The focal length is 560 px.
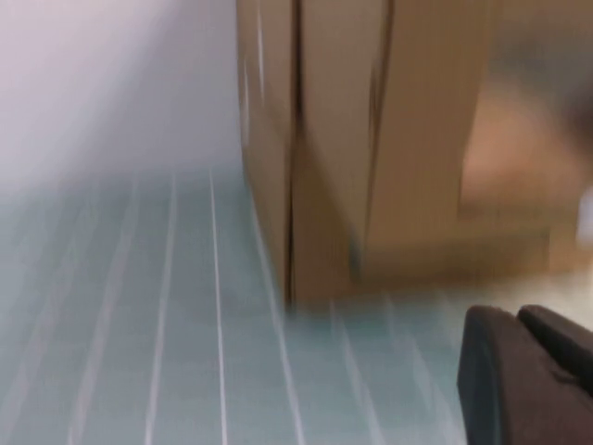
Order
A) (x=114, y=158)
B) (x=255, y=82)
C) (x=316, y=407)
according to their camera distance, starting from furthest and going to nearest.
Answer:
1. (x=114, y=158)
2. (x=255, y=82)
3. (x=316, y=407)

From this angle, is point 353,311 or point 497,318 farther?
point 353,311

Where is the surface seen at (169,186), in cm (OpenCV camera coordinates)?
(-16.9, -5.4, 73.9)

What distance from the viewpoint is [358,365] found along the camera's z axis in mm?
410

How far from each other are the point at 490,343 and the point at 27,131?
750 mm

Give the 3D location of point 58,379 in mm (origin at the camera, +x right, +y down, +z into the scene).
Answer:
(-171, 108, 406)

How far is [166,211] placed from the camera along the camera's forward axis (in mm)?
665

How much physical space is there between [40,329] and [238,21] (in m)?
0.411

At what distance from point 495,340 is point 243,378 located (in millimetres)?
323

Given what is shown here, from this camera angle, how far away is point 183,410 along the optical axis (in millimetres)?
376

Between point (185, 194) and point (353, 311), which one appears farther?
point (185, 194)

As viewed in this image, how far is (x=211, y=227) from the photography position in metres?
0.623

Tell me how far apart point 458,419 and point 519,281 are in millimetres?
183

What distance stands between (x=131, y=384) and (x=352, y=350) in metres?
0.162

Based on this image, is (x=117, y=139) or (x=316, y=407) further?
(x=117, y=139)

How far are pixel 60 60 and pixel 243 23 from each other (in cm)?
24.2

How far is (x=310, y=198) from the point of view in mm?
438

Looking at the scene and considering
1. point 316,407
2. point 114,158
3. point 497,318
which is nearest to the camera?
point 497,318

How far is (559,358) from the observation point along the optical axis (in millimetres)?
95

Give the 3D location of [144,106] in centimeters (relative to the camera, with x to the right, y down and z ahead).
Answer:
(-20.2, -15.9, 73.9)

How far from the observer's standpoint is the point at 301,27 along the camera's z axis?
15.16 inches

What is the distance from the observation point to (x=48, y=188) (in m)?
0.742

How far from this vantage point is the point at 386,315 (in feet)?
1.528
